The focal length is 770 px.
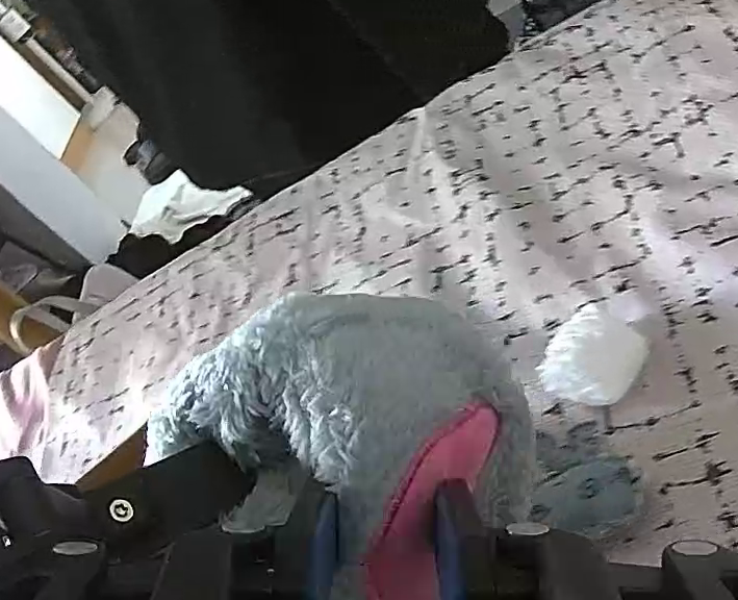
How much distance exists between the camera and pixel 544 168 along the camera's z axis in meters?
0.477

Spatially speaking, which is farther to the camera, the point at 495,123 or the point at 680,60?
the point at 495,123

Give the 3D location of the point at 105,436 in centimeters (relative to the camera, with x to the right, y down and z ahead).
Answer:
(-22.0, 11.3, 61.6)

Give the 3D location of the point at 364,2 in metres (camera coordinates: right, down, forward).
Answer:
(-0.006, -0.319, 0.795)

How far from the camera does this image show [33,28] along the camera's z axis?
2.927 meters

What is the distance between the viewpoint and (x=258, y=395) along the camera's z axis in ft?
0.465

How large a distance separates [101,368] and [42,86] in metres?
2.619

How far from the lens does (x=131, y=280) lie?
1.305 meters

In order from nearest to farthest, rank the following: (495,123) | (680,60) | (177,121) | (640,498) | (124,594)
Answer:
(124,594) < (640,498) < (680,60) < (495,123) < (177,121)

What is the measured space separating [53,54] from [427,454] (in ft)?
10.967

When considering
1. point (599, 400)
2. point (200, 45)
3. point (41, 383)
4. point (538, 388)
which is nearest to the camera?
point (599, 400)

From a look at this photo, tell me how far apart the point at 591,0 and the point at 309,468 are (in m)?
1.389

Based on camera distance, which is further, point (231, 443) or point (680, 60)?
point (680, 60)

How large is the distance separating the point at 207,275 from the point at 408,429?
53.9 centimetres

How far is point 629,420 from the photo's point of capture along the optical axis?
330mm

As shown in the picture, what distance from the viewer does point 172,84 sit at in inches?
34.09

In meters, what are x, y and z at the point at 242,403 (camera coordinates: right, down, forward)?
(-0.024, 0.019, 0.142)

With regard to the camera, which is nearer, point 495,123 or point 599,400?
point 599,400

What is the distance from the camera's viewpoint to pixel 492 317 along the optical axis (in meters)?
0.423

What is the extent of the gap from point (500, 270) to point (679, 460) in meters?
0.170

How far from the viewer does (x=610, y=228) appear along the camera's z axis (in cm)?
41.1

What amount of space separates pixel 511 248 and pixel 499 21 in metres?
0.633

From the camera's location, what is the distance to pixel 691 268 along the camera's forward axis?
1.175 feet
